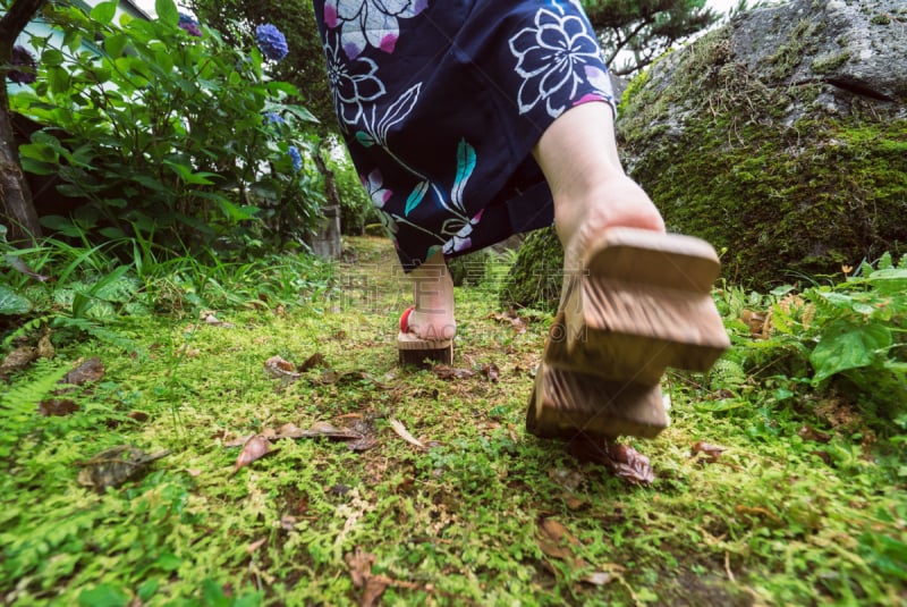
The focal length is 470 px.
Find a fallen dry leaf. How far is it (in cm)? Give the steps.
Position in the image: (116, 466)
Opposite edges: (78, 478), (168, 450)
Apparent size = √((168 − 78)² + (478 − 450)²) = 94 px
Real size ≈ 8.0 cm
Depth = focal length × real size / apparent size = 470 × 8.0 / 94 = 40.0 cm
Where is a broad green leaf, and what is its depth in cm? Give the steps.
Position in the image: (848, 347)
Opposite edges: (811, 363), (889, 330)
Apparent size = √((889 − 811)² + (363 − 330)²) = 85 px
Real size ≈ 9.0 cm
Depth = focal length × real size / apparent size = 470 × 9.0 / 85 = 49.8 cm
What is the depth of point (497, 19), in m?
0.52
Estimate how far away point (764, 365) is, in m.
0.59
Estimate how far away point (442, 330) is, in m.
0.73
